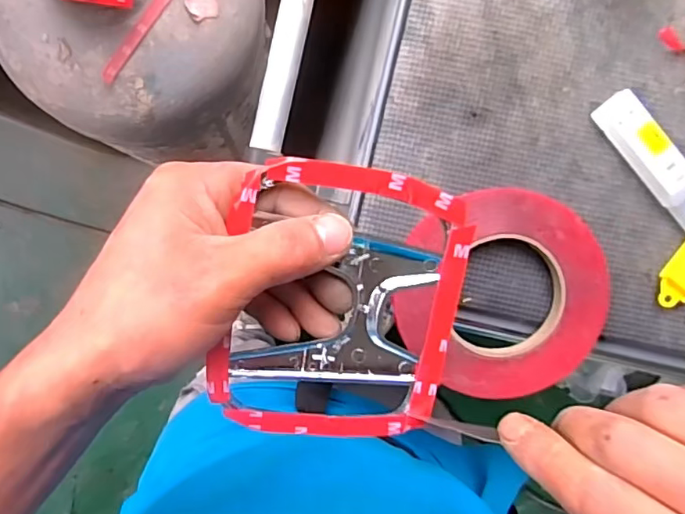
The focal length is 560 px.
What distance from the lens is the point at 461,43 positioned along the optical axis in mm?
374

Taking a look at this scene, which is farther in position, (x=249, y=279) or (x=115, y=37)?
(x=115, y=37)

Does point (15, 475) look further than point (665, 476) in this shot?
Yes

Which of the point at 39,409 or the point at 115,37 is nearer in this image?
the point at 39,409

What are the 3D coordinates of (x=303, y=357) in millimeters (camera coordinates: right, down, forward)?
(-19, 45, 252)

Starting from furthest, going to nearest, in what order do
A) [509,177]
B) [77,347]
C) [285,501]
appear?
[509,177], [285,501], [77,347]

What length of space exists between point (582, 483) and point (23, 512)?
0.771ft

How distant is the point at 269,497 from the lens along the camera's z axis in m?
0.357

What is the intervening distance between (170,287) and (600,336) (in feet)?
1.042

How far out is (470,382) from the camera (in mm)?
389

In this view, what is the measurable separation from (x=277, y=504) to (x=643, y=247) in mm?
294

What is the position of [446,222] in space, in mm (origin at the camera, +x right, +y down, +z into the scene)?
(43, -15, 244)

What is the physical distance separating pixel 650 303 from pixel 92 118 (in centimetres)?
45.1

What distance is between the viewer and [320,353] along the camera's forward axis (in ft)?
0.828

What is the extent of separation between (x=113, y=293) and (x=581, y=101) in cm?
32.7

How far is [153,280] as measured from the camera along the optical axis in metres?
0.196

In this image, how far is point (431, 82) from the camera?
37.5cm

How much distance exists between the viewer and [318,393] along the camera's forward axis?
0.509 metres

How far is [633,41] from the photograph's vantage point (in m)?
0.390

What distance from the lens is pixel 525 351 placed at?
38.7 cm

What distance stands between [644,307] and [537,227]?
9.6cm

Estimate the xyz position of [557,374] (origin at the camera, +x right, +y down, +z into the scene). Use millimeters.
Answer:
(139, 77, 390)

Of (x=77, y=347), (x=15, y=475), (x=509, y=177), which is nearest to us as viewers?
(x=77, y=347)
